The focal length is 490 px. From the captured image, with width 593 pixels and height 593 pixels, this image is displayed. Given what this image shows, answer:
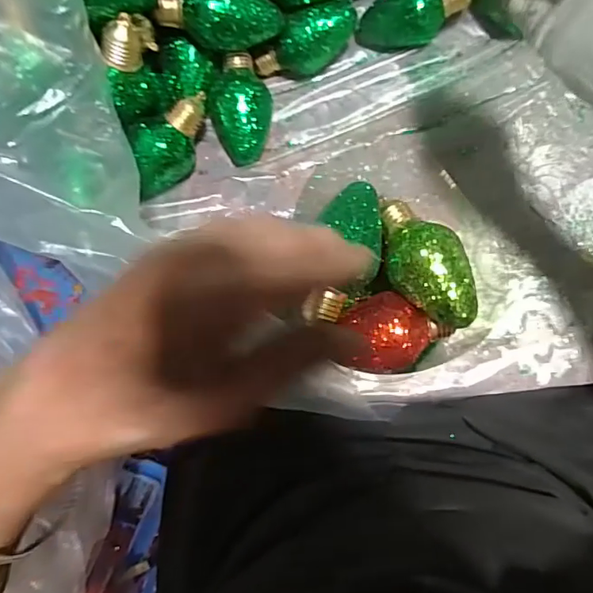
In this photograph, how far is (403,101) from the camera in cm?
43.6

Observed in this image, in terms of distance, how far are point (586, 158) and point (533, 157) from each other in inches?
1.73

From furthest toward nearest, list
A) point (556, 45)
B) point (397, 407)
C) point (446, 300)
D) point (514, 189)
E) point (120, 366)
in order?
point (514, 189), point (397, 407), point (446, 300), point (556, 45), point (120, 366)

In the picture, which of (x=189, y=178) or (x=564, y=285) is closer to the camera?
(x=564, y=285)

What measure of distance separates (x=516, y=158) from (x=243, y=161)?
0.235 metres

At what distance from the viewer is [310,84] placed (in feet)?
1.496

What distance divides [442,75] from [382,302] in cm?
24.6

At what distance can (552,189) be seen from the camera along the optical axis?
15.97 inches

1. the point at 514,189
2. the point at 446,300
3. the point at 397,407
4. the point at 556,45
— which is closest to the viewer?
the point at 556,45

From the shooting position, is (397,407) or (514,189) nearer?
(397,407)

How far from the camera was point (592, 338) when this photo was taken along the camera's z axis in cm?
37.7

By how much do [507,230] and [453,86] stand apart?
140mm

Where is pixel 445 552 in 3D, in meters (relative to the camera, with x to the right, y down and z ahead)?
(0.073, 0.124, 0.229)

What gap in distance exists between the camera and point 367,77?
0.449 meters

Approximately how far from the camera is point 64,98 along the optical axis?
13.41 inches

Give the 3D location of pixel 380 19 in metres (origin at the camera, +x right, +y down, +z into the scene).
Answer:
(0.074, -0.236, 0.424)

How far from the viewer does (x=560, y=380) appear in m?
0.381

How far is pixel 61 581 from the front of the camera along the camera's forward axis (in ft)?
1.385

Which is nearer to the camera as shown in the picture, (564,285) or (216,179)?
(564,285)

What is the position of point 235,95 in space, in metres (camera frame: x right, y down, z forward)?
(-0.046, -0.161, 0.411)

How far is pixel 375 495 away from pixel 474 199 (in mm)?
263

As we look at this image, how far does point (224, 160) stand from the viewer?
449 mm
